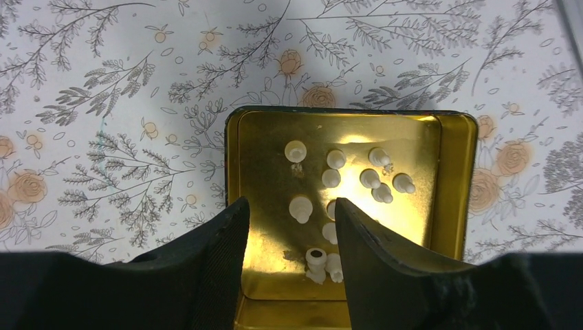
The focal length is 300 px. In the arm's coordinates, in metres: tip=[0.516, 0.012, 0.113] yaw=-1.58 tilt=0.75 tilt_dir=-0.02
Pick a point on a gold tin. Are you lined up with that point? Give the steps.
Gold tin: at (425, 139)
Spot straight below the gripper: (293, 174)
Gap right in the picture ≈ 0.112 m
Gap up in the picture ≈ 0.029 m
Picture right, in the arm's axes = (cos(yaw), sin(yaw)) = (cos(-1.58), sin(-1.58)) = (-0.009, -1.000)
Picture up, in the arm's axes = (-sin(yaw), cos(yaw)) = (1.000, -0.009)
Move = gap right × picture right + gap up × picture up = 0.112 × (-0.009, -1.000) + 0.029 × (1.000, -0.009) = (0.028, -0.112) m
Target = tip + move = (0.516, 0.012) + (0.028, -0.112) = (0.544, -0.100) m
Length of the move = √(0.028² + (-0.112)²) = 0.115 m
Lined up (within 0.02 m)? 0.115 ≥ 0.02, so no
